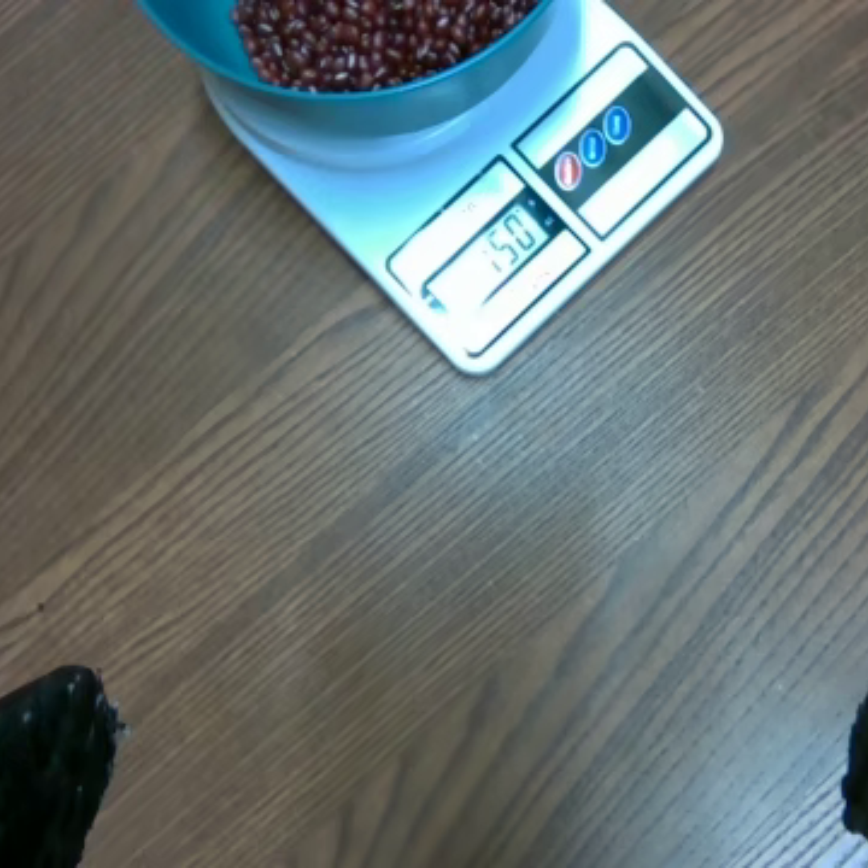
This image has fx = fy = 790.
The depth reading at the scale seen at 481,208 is 326 mm.
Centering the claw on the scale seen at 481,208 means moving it 5 mm to the left and 14 mm up.
